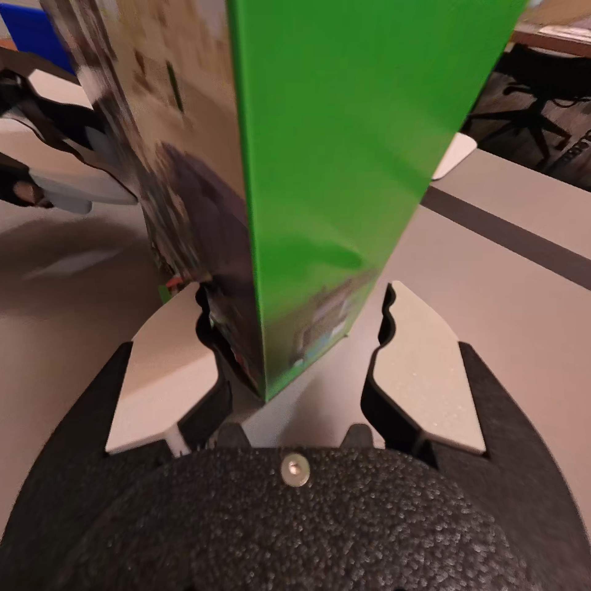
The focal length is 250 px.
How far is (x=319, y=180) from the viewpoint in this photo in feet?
0.204

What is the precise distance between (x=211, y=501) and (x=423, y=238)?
309 millimetres

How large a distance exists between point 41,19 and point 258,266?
484mm

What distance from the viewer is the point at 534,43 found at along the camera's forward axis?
93.3cm

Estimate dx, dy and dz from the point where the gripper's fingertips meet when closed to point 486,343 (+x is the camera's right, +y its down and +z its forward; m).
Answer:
(0.166, 0.051, 0.072)

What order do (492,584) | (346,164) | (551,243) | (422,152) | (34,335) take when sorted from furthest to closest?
(551,243) > (34,335) > (422,152) > (346,164) > (492,584)

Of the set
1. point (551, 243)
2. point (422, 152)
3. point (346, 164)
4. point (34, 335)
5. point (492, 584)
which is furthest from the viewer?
point (551, 243)

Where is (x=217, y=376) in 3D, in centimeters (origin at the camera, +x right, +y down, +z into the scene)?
(-2.3, 2.4, 7.3)

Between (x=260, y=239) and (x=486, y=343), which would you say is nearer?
(x=260, y=239)

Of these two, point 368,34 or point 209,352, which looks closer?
point 368,34

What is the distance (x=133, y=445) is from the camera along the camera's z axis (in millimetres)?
57

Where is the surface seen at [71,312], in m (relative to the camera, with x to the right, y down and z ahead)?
(-0.204, 0.016, 0.226)

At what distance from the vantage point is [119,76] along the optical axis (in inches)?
3.21

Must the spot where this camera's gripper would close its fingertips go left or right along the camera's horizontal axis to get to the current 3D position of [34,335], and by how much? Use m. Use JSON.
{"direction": "left", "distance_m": 0.224}

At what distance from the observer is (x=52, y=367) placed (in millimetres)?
198

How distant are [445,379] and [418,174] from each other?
0.075 meters

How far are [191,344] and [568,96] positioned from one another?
5.873ft

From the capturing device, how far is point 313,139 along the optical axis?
2.09 inches

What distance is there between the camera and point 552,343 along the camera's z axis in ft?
0.712

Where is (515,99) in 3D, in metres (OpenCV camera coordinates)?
(1.989, -1.767, 2.240)

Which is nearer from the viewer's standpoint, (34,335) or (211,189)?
(211,189)

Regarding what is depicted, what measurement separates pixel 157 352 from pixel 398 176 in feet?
0.331

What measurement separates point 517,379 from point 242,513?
24.6 centimetres

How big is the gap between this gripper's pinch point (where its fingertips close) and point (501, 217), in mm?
316

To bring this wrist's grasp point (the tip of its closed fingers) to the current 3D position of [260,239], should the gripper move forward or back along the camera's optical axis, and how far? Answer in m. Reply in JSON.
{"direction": "back", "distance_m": 0.083}

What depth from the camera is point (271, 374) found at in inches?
5.52

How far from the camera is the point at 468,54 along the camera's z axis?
67mm
